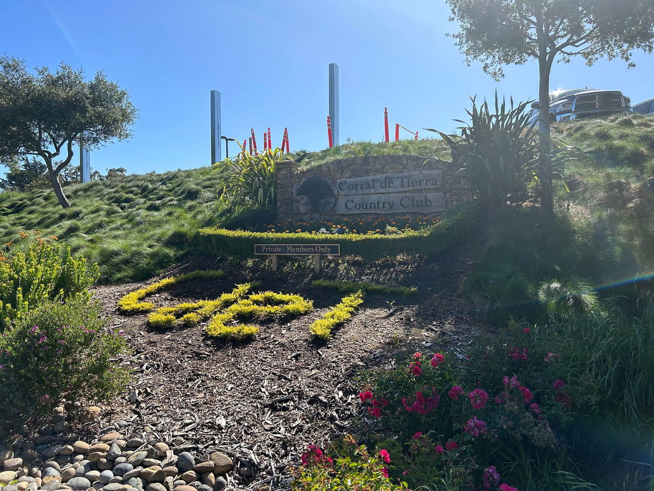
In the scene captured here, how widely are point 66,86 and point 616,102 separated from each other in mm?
19847

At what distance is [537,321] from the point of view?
452 centimetres

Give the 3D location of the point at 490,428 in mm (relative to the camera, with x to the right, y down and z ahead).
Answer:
(959, 1071, 2576)

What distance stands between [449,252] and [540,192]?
2.30 m

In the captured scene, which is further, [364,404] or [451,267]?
[451,267]

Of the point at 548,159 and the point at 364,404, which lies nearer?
the point at 364,404

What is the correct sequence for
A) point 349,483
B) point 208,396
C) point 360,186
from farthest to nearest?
point 360,186 > point 208,396 > point 349,483

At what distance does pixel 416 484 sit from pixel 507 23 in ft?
34.4

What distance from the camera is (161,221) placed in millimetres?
12172

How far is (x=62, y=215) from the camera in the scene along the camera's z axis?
611 inches

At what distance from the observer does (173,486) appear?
2842mm

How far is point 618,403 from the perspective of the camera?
2846 millimetres

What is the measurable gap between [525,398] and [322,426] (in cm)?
142

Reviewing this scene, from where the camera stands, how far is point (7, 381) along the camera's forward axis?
3.26m

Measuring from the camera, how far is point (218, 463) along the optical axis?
2957mm

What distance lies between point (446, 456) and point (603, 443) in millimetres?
1000

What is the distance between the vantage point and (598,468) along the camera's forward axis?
2.59 meters

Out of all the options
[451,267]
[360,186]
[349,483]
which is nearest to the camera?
[349,483]

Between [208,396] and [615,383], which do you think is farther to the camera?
[208,396]

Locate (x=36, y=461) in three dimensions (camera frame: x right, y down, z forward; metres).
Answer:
(-2.09, 1.55, 3.16)

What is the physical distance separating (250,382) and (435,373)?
1.72 m

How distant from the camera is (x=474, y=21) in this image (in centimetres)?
1027

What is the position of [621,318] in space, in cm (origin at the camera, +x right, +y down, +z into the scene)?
(236, 59, 353)
